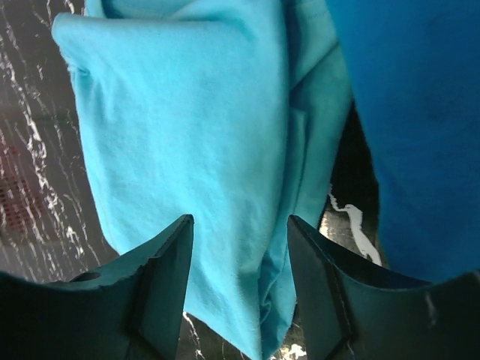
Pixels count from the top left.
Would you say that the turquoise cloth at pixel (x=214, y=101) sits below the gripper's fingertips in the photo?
No.
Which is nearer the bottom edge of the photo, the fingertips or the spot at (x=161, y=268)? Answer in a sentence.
The spot at (x=161, y=268) is closer to the bottom edge than the fingertips.
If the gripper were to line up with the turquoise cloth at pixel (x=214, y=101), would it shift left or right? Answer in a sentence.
With respect to the fingers, the turquoise cloth at pixel (x=214, y=101) is located on the left.
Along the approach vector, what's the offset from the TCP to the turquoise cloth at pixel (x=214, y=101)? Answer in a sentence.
To be level with the turquoise cloth at pixel (x=214, y=101), the gripper must still advance 5.4cm.
